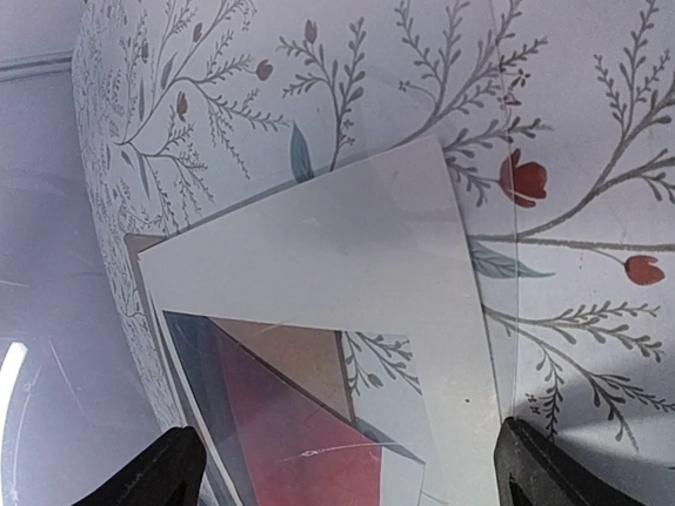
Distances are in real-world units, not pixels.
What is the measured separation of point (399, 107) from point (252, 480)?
29.5 cm

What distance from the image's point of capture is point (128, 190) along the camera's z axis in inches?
12.10

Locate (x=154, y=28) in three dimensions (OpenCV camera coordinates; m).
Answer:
(-0.110, -0.134, 0.198)

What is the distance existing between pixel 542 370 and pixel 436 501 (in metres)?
0.075

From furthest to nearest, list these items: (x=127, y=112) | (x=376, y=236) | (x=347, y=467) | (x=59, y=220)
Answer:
(x=59, y=220) > (x=127, y=112) > (x=347, y=467) > (x=376, y=236)

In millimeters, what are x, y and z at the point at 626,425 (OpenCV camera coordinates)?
(65, 40, 69)

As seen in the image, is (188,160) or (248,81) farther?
(188,160)

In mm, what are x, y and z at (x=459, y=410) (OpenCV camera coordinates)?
(35, 45, 106)

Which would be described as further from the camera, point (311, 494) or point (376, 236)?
point (311, 494)

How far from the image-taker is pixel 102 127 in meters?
0.347

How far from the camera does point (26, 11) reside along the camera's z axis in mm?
336

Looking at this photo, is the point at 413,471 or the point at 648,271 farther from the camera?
the point at 413,471

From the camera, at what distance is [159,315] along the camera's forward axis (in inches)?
12.91

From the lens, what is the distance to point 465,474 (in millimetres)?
110

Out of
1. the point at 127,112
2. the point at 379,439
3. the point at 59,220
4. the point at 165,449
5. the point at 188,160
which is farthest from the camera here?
the point at 59,220

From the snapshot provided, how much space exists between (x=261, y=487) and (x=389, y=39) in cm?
29.9

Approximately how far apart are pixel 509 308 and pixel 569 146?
39 mm

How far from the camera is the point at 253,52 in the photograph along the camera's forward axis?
13.2 centimetres

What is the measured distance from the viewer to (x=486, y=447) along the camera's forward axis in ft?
0.332

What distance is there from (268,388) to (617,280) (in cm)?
16.9

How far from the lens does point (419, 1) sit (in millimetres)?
81

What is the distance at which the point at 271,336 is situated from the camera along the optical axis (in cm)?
17.4

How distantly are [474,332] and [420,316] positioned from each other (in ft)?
0.056
